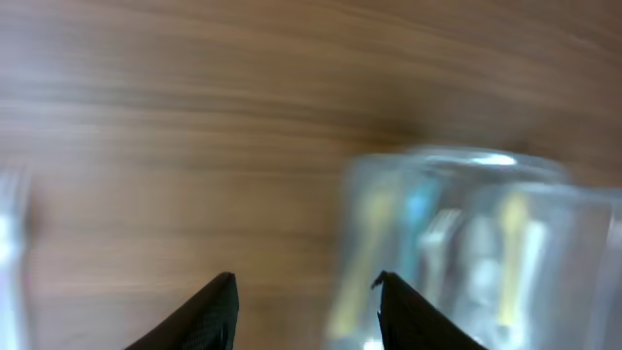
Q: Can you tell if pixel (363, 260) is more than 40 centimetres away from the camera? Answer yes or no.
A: No
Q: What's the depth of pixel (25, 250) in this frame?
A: 21.7 centimetres
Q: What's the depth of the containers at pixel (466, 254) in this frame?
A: 32.6 centimetres
